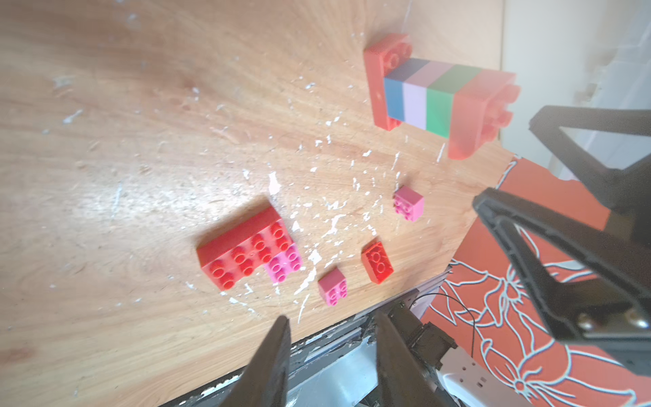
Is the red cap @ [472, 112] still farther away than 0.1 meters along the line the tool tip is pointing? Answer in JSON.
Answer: {"estimate": false}
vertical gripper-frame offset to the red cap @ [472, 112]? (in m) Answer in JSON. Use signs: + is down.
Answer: {"down_m": -0.069}
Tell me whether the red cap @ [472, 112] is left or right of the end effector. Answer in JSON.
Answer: {"estimate": "right"}
